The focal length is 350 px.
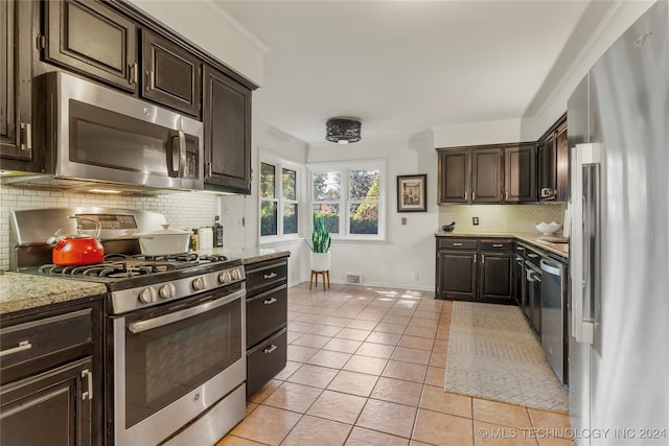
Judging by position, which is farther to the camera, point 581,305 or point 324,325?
point 324,325

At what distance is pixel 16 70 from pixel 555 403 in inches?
128

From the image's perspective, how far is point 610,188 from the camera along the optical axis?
1.27m

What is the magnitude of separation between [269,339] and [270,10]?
2.19 meters

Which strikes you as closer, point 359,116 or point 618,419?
point 618,419

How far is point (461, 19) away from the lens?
7.68 feet

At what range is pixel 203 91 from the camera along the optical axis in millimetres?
2211

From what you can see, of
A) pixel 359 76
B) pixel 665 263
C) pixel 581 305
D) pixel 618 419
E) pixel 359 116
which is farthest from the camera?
pixel 359 116

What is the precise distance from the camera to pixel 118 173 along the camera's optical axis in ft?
5.56

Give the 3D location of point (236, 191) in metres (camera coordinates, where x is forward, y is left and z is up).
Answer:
(2.64, 0.75, 0.24)

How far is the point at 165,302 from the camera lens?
1535 millimetres

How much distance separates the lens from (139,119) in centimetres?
179

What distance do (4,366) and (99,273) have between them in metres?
0.50

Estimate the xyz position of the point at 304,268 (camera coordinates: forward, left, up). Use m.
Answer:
(6.21, 0.54, -0.83)

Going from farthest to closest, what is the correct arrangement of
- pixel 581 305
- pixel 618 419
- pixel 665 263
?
pixel 581 305 > pixel 618 419 > pixel 665 263

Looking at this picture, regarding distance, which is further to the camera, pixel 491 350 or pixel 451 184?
pixel 451 184

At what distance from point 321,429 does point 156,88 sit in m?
2.11

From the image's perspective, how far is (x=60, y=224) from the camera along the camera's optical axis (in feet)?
5.85

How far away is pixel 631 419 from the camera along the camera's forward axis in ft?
3.70

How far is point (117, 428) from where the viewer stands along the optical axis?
52.1 inches

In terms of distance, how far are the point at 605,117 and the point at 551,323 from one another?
6.00 ft

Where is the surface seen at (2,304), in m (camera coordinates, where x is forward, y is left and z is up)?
(1.00, 0.96, -0.24)

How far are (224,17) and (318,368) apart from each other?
8.58 ft
